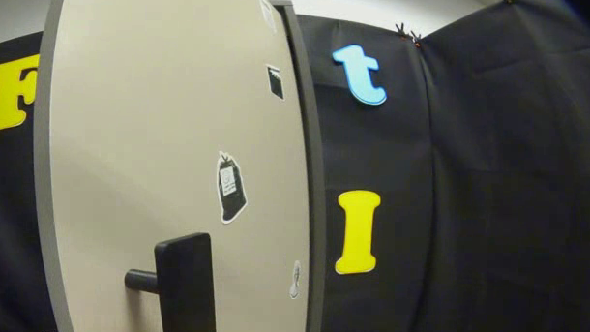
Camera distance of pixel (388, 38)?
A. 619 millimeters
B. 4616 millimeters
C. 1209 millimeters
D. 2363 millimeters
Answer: C
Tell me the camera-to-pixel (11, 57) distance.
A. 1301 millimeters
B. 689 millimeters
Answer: B
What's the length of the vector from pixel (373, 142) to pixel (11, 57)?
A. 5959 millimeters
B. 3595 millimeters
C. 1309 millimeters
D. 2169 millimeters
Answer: C
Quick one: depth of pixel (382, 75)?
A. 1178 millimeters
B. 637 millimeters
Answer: A
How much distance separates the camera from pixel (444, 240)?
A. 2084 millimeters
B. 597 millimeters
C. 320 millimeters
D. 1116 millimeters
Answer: D
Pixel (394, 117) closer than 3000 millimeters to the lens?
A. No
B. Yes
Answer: B
